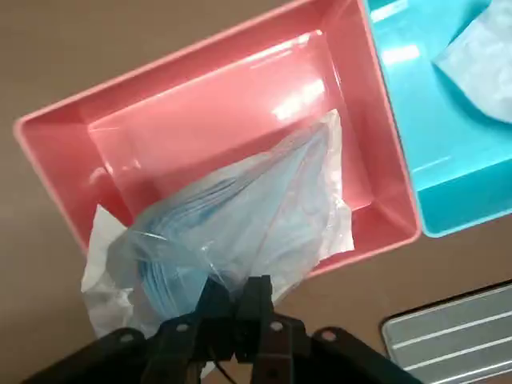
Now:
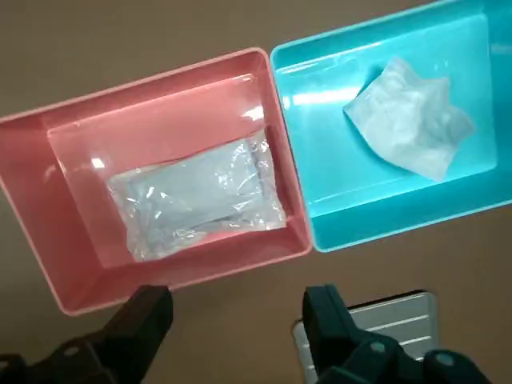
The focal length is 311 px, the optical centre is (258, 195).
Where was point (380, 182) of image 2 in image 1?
[482, 148]
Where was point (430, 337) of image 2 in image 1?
out of view
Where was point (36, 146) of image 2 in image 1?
[80, 147]
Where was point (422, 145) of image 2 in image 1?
out of view
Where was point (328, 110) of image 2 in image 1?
[412, 67]
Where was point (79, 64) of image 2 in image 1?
[118, 47]
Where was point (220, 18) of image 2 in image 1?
out of view
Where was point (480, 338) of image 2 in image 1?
out of view
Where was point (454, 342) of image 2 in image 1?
out of view
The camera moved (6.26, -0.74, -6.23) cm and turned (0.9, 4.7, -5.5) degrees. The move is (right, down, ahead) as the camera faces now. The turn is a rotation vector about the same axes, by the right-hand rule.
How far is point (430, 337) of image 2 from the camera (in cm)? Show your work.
Match in image 1: out of view, so can't triangulate
Estimated depth ≈ 51.3 cm
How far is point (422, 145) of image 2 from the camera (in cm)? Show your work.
Match in image 1: out of view, so can't triangulate
Estimated depth ≈ 42.4 cm
